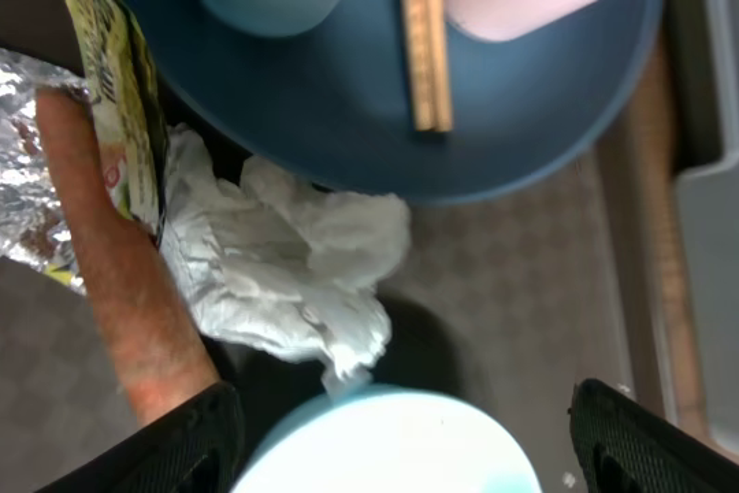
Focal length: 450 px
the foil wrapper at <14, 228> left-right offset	123 mm left
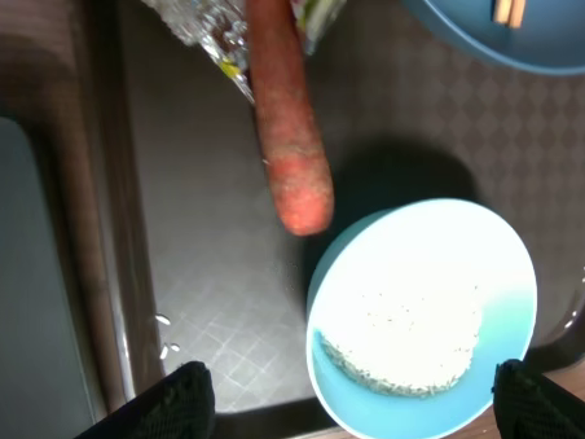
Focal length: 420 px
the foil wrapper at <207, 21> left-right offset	58 mm left
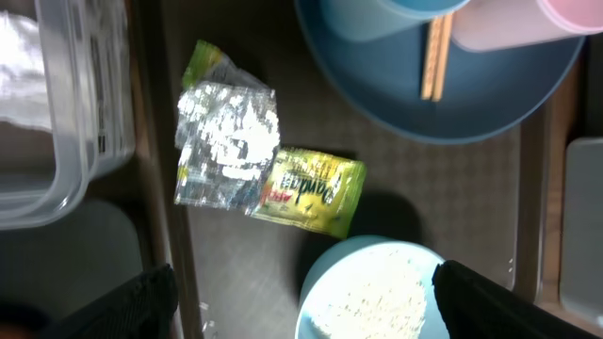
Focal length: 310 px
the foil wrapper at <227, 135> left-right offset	48 mm left
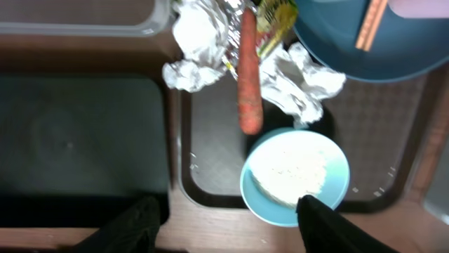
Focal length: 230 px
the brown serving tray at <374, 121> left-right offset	183 mm right
